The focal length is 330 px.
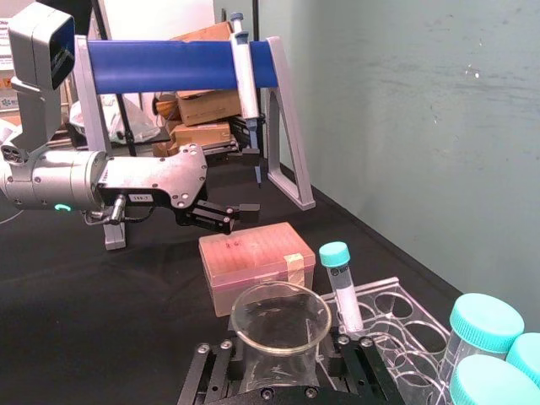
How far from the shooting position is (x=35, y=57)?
21.0 centimetres

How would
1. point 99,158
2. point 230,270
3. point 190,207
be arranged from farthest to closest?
point 230,270
point 99,158
point 190,207

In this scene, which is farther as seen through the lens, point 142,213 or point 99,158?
point 142,213

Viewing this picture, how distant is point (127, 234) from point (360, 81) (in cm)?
83.0

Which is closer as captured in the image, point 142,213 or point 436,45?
point 142,213

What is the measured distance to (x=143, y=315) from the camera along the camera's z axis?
1.167 feet

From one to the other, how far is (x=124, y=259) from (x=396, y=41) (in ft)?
2.733

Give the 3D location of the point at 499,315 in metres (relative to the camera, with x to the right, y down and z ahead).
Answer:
(0.129, 0.063, 0.184)

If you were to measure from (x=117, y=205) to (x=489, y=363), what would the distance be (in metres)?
0.284

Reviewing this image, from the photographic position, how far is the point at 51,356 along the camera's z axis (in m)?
0.310

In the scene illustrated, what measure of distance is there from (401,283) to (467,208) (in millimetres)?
478

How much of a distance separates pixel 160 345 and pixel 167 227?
0.763 ft

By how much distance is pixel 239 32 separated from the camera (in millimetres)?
457

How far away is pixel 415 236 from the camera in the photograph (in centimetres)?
93.5

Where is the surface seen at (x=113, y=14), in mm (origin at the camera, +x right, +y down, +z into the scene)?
(-1025, -1248, 2175)

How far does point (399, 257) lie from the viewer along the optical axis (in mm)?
444

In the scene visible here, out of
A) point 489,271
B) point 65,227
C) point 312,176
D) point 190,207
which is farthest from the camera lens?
point 312,176

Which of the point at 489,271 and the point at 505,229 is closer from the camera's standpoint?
the point at 505,229

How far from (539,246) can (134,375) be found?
727 mm

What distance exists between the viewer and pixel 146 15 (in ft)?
7.357

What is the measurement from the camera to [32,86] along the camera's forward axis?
227 mm

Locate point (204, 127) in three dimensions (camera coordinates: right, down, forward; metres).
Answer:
(-0.337, -0.398, 1.750)

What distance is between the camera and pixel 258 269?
346 millimetres
